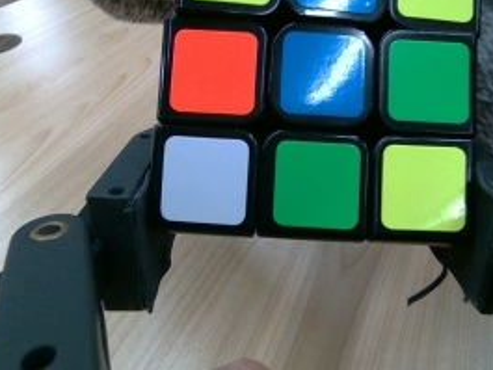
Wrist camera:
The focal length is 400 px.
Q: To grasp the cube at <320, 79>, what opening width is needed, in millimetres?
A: 20
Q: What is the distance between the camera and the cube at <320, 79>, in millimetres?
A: 80
